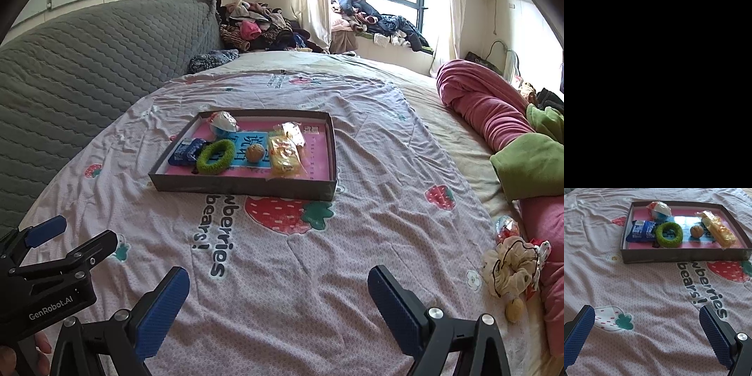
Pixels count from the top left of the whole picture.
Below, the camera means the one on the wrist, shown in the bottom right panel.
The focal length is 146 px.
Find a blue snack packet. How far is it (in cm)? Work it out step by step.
Location: (642, 230)
Opposite edges: (630, 230), (654, 231)
Size in the image = sqrt((654 - 630)^2 + (231 - 230)^2) = 24 px
Actual size ≈ 5.6 cm
Distance = focal length * actual size / size in the image = 146 * 5.6 / 24 = 34.1 cm
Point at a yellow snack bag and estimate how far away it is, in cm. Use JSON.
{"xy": [719, 231], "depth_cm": 28.6}
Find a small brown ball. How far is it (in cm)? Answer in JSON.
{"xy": [696, 231], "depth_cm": 32.5}
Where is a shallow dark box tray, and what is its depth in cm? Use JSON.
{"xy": [686, 256], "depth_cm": 29.0}
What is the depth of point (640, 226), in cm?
34.4
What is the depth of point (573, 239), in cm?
36.3
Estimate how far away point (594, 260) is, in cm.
30.4
